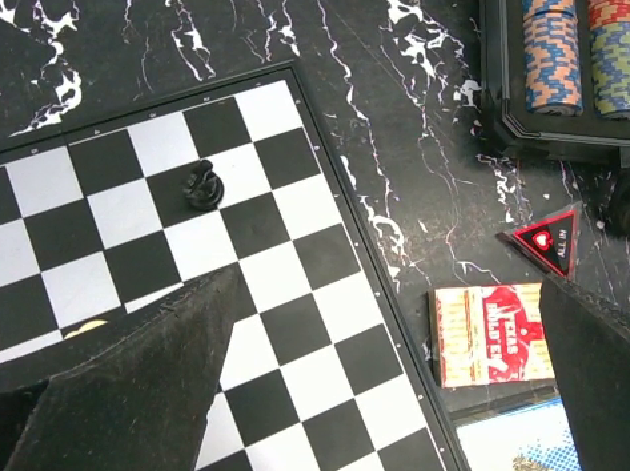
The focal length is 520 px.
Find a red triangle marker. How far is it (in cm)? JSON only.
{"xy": [546, 241], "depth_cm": 38.7}
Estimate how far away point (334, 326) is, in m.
0.332
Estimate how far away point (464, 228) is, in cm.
38.5
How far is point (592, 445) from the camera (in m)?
0.112
